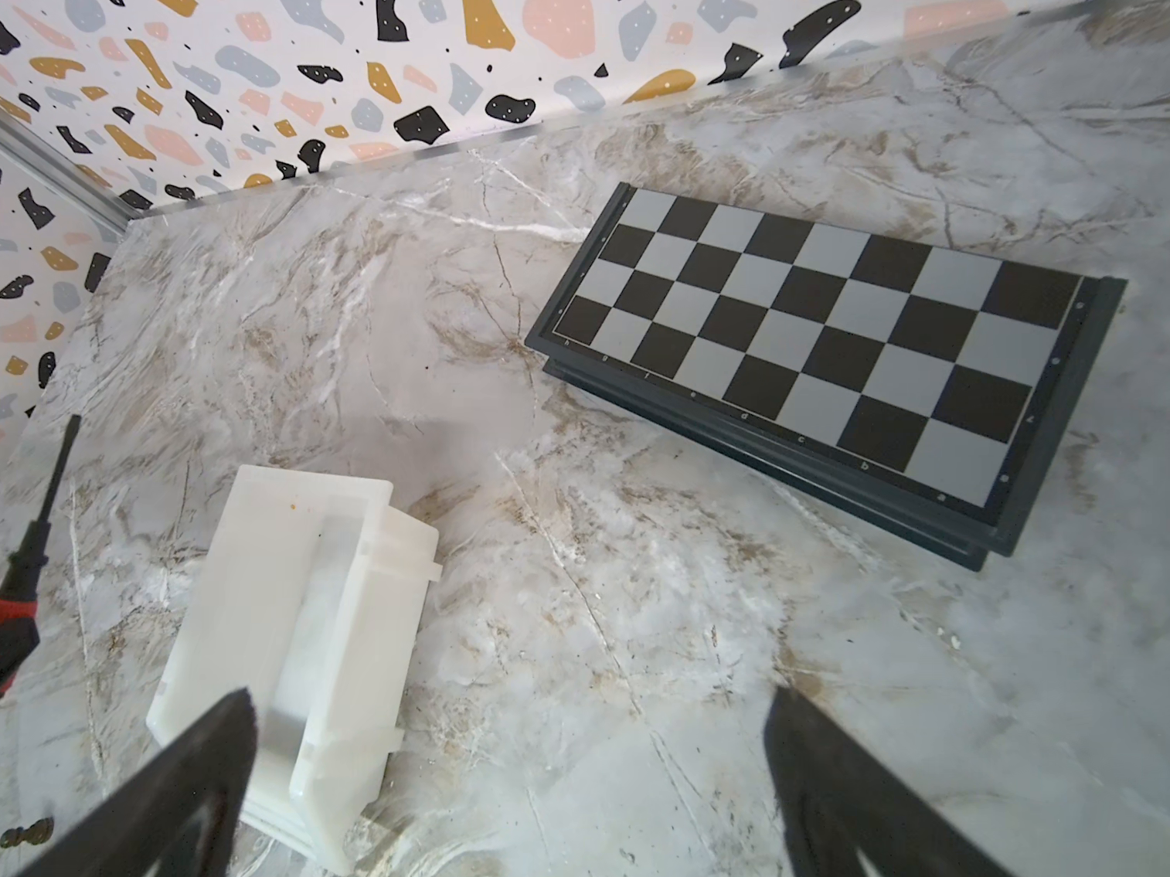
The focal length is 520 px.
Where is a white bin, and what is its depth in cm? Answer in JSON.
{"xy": [319, 566], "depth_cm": 37.5}
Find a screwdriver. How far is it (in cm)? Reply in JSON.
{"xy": [15, 602], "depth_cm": 23.5}
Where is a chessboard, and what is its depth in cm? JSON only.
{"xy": [881, 366], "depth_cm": 24.3}
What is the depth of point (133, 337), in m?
0.607
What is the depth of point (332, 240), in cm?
52.1
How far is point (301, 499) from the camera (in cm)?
33.7
